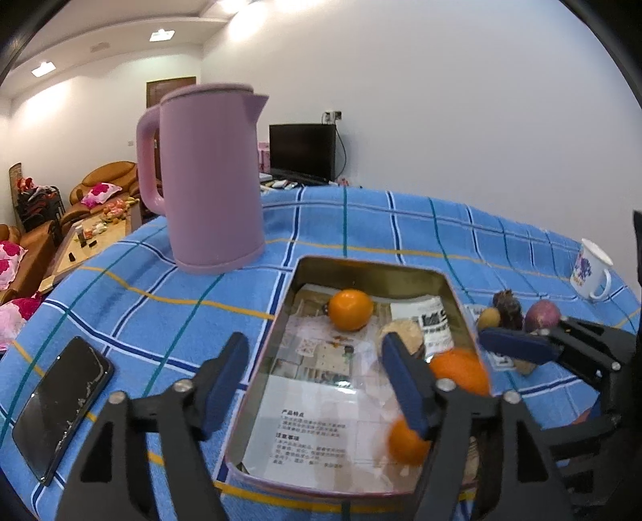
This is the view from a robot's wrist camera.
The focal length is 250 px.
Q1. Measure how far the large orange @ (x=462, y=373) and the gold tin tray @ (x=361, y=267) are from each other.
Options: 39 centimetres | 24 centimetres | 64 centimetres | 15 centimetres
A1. 15 centimetres

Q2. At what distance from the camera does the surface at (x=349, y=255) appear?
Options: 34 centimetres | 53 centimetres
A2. 34 centimetres

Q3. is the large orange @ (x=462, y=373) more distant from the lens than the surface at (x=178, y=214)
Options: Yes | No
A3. No

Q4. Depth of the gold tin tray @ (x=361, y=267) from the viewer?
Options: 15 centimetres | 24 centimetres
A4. 24 centimetres

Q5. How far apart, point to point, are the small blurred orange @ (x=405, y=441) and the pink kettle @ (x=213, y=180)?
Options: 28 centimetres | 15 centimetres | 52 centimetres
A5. 28 centimetres

